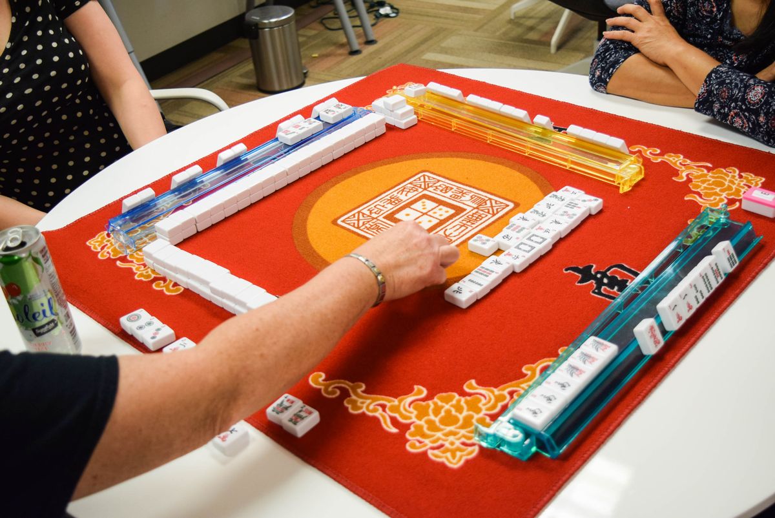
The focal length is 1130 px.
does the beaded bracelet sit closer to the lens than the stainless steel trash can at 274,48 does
Yes
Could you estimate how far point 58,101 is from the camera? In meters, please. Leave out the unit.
2.30
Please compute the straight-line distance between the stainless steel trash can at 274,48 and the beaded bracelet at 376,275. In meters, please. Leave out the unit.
2.77
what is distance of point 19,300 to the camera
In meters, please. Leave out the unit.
1.57
